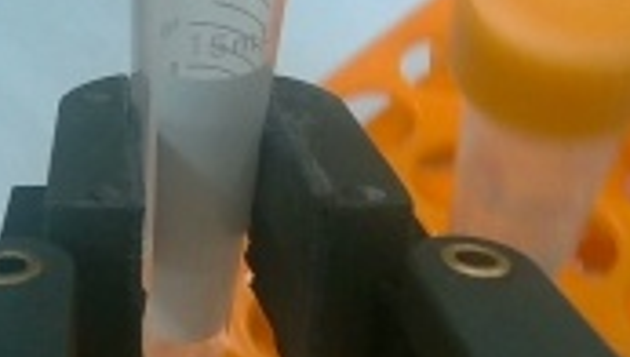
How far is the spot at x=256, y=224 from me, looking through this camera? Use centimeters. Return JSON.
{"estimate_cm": 9.4}
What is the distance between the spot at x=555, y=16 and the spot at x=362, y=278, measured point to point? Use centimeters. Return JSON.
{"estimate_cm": 2.9}
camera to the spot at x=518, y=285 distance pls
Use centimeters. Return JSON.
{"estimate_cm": 7.6}
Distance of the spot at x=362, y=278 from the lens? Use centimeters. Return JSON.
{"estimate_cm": 8.1}
